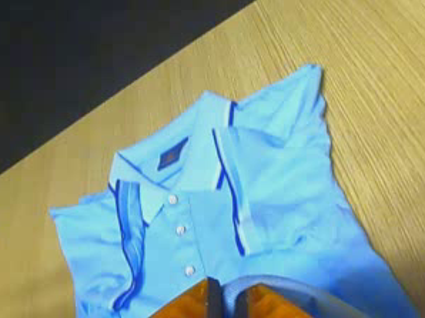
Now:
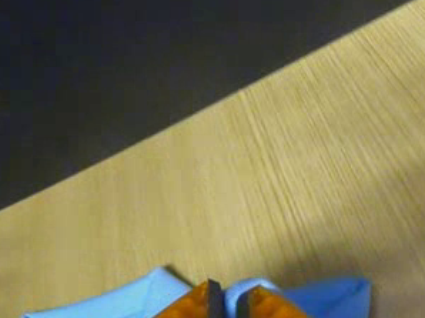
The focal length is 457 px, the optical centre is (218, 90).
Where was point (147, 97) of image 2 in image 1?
[196, 2]
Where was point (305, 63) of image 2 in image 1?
out of view
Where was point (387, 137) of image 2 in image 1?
[325, 5]
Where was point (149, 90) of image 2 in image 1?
out of view
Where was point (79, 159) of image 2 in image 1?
[156, 49]
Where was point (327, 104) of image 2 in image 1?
out of view
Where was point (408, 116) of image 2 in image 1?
out of view
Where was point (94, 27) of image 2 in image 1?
out of view
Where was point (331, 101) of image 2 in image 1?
out of view
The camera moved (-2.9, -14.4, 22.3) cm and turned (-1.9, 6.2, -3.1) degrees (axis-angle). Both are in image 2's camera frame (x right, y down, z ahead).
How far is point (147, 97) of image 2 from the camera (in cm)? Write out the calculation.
Match in image 1: (196, 2)
Lens distortion: too large to triangulate
Depth ≈ 29.9 cm
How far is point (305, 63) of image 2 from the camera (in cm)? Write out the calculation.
Match in image 1: out of view, so can't triangulate
Depth ≈ 31.8 cm
